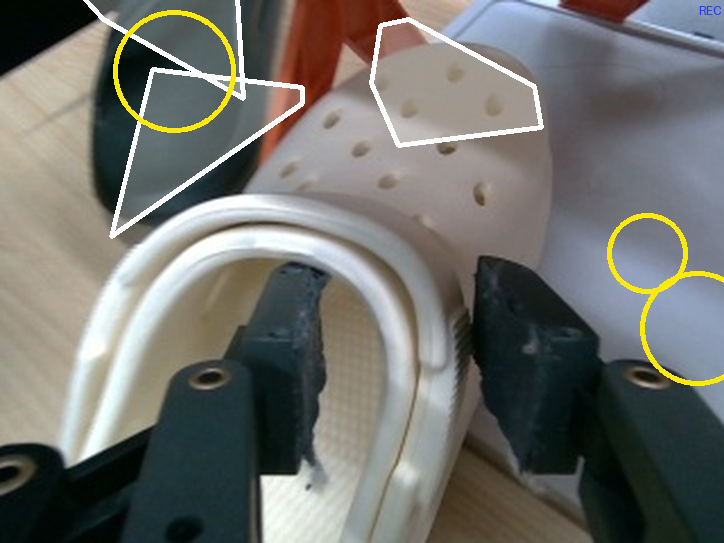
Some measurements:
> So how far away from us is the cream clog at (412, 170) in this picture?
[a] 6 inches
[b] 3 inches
[a]
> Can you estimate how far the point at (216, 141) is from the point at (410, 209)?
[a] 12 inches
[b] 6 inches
[b]
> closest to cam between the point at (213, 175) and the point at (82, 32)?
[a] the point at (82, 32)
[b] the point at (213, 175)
[b]
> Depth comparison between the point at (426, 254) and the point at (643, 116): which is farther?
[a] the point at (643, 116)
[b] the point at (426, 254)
[a]
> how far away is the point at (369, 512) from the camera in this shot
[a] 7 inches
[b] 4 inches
[b]
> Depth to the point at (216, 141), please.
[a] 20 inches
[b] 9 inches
[b]
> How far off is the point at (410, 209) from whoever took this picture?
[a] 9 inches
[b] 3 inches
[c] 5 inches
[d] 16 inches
[c]
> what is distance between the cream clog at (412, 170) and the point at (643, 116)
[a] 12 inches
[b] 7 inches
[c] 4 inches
[b]
